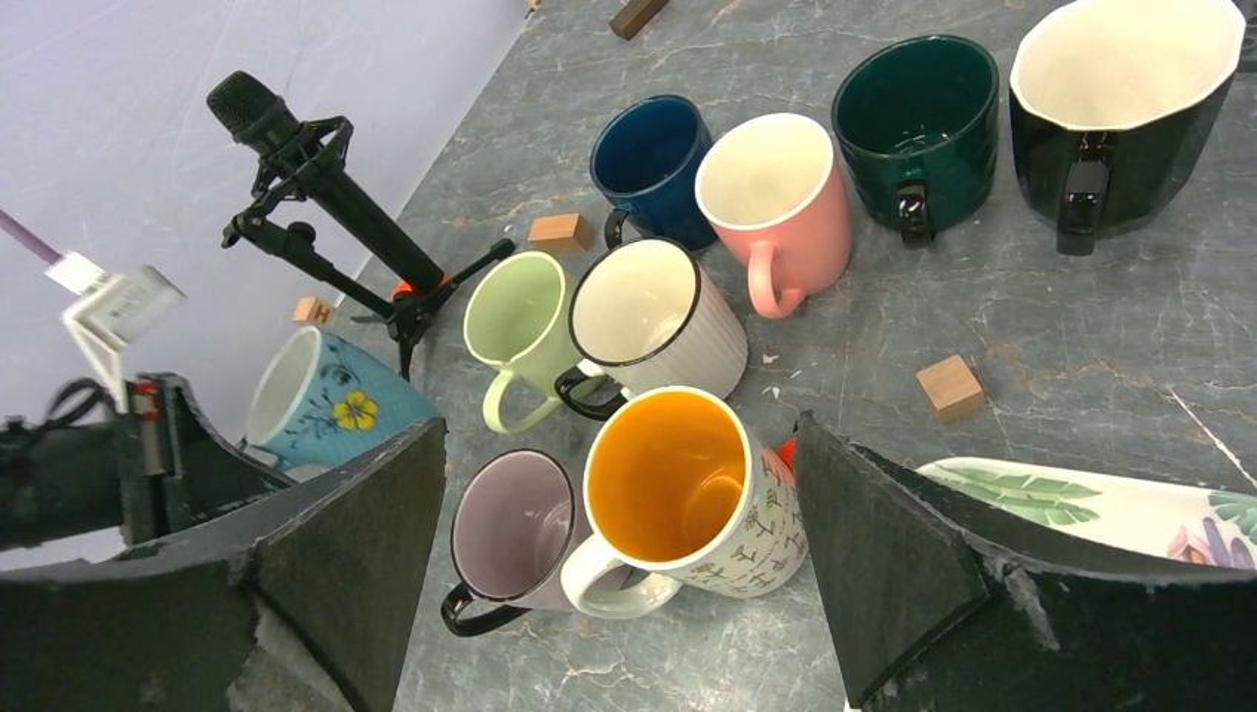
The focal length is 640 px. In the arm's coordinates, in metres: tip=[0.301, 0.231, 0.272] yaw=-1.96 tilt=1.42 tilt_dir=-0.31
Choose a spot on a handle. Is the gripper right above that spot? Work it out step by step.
Handle: pixel (621, 604)
Where the gripper would land: (844, 596)
Error right in the image: about -0.109 m
Error up in the image: about -0.003 m
Image right, in the arm's axes = (cos(yaw), sin(yaw)) = (cos(-1.96), sin(-1.96)) = (-0.379, -0.925)
Image up, in the arm's axes = (-sin(yaw), cos(yaw)) = (0.925, -0.379)
Move = error right * image right + error up * image up = -0.109 * (-0.379, -0.925) + (-0.003) * (0.925, -0.379) = (0.039, 0.102) m
New position = tip + move = (0.301, 0.231) + (0.039, 0.102) = (0.340, 0.333) m
Length of the move = sqrt(0.039^2 + 0.102^2) = 0.109 m
Lined up (within 0.02 m)? 0.109 >= 0.02, so no
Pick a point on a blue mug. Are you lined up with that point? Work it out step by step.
Blue mug: pixel (334, 404)
Where the gripper would land: (844, 596)
Error right in the image: about -0.246 m
Error up in the image: about 0.104 m
Image right, in the arm's axes = (cos(yaw), sin(yaw)) = (cos(-1.96), sin(-1.96)) = (-0.379, -0.925)
Image up, in the arm's axes = (-sin(yaw), cos(yaw)) = (0.925, -0.379)
Move = error right * image right + error up * image up = -0.246 * (-0.379, -0.925) + 0.104 * (0.925, -0.379) = (0.189, 0.188) m
New position = tip + move = (0.301, 0.231) + (0.189, 0.188) = (0.490, 0.419) m
Length of the move = sqrt(0.189^2 + 0.188^2) = 0.267 m
Lined up (within 0.02 m)? 0.267 >= 0.02, so no
